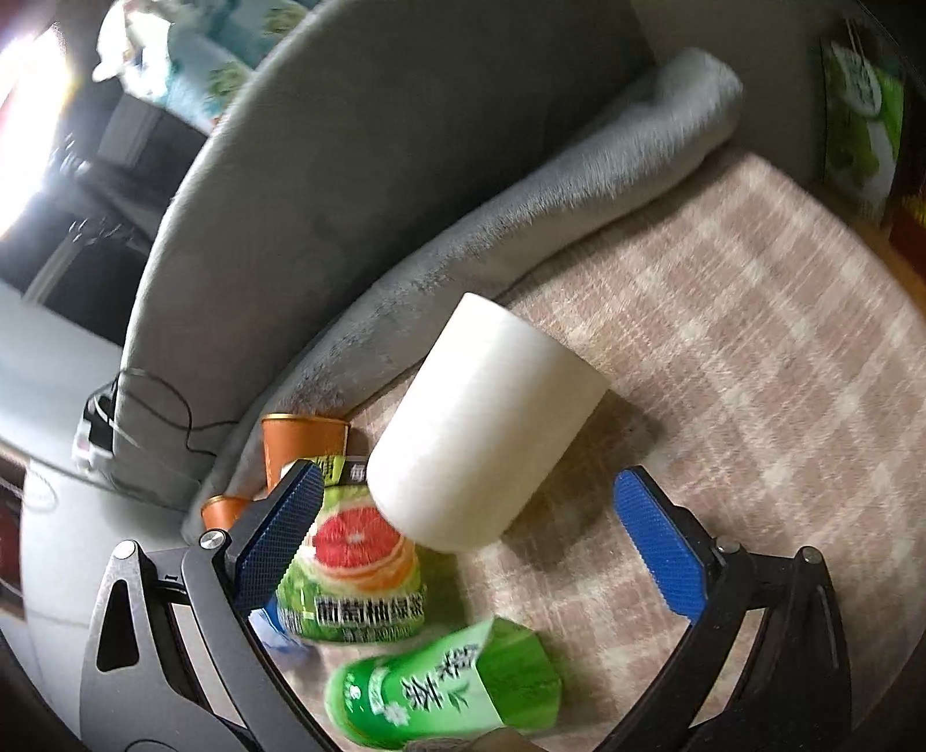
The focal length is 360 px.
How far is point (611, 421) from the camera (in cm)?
15.5
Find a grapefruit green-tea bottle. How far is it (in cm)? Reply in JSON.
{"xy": [359, 574], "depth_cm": 13.7}
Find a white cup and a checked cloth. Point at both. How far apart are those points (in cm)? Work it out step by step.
White cup: at (479, 428), depth ≈ 12.2 cm
Checked cloth: at (724, 371), depth ≈ 12.7 cm
Difference in the image plane ≈ 11.1 cm
Depth difference = 12.7 - 12.2 = 0.5 cm
Total distance = √(difference in the image plane² + depth difference²) = √(11.1² + 0.5²) = 11.1 cm
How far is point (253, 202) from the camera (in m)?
0.171
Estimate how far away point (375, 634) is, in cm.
12.4
